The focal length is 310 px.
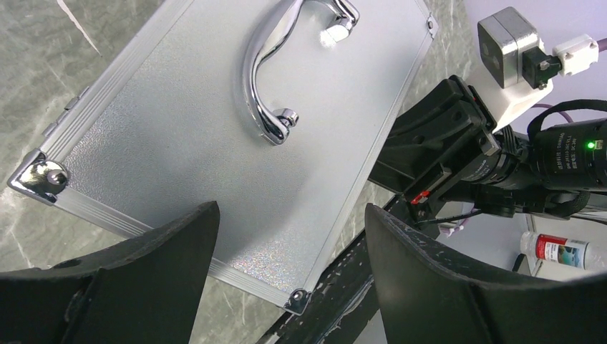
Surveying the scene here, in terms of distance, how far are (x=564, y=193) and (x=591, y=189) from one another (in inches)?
2.52

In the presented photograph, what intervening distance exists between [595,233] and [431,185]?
2.306 ft

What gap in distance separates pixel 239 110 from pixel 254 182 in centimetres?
3.8

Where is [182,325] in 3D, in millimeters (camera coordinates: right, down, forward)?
(-42, 53, 107)

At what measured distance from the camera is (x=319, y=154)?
0.621 ft

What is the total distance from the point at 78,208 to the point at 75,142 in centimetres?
2.6

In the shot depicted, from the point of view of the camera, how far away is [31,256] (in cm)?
23.5

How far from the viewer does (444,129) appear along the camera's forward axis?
237mm

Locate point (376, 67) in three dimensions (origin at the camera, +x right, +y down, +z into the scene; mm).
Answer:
(52, -74, 214)

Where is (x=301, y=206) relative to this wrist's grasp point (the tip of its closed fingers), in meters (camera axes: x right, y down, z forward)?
(0.006, 0.001, 0.034)

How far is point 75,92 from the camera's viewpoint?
0.245 m

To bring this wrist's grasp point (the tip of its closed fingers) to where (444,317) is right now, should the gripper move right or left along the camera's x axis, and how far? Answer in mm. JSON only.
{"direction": "right", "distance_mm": 36}

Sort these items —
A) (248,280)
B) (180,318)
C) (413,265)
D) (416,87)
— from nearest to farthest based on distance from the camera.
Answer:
(413,265) < (180,318) < (248,280) < (416,87)

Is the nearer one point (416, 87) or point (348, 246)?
point (348, 246)

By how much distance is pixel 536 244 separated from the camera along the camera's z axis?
756 mm

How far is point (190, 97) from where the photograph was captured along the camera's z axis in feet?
0.468

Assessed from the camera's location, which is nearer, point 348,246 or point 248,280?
point 248,280

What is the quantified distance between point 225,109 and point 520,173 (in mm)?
271

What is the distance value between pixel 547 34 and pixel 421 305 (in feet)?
2.272

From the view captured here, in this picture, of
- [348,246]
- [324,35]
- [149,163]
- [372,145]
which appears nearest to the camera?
[149,163]

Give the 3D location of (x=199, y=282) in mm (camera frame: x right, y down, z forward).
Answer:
(-41, 43, 123)

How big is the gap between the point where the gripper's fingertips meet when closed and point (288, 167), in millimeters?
35

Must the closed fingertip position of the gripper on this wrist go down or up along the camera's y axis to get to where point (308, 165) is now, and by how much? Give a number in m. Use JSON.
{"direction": "up", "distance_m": 0.023}

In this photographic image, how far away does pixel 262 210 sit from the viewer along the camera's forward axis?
0.168 m

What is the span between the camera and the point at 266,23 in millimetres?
158

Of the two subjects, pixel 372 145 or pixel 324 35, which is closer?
pixel 324 35

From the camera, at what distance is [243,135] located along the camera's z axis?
0.159 meters
